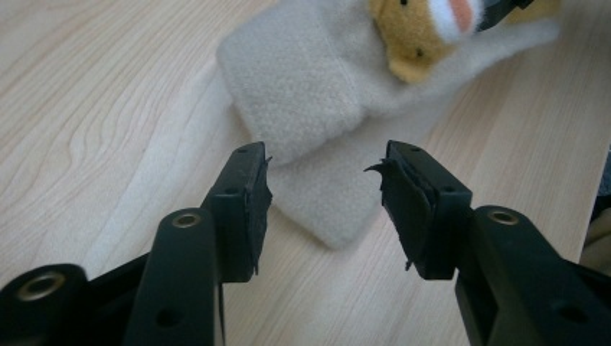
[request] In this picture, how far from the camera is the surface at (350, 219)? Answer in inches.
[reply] 6.9 inches.
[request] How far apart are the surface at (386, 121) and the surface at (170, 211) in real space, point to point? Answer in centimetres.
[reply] 13.8 centimetres.
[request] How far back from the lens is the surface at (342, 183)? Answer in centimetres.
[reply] 18.3 centimetres.
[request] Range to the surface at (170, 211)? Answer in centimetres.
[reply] 16.4 centimetres.
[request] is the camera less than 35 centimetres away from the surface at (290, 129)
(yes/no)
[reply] Yes.
